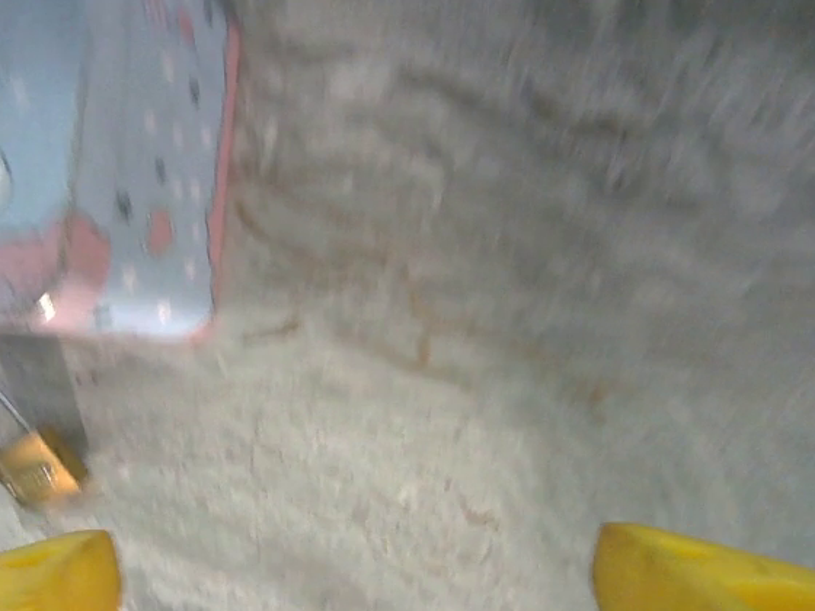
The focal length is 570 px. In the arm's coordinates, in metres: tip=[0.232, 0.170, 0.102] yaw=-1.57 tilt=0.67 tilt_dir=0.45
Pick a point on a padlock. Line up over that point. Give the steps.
Padlock: pixel (29, 464)
Going straight down, the gripper lands at: (448, 494)
Gap right in the image ≈ -0.145 m
Gap up in the image ≈ 0.010 m
Image right, in the arm's axes = (cos(yaw), sin(yaw)) = (cos(-1.57), sin(-1.57)) = (0.001, -1.000)
Image up, in the arm's axes = (-sin(yaw), cos(yaw)) = (1.000, 0.001)
Move = gap right * image right + gap up * image up = -0.145 * (0.001, -1.000) + 0.010 * (1.000, 0.001) = (0.010, 0.145) m
Target = tip + move = (0.232, 0.170) + (0.010, 0.145) = (0.242, 0.315) m
Distance to move = sqrt(0.010^2 + 0.145^2) = 0.145 m
Lined up before moving (within 0.02 m)? 0.145 >= 0.02, so no
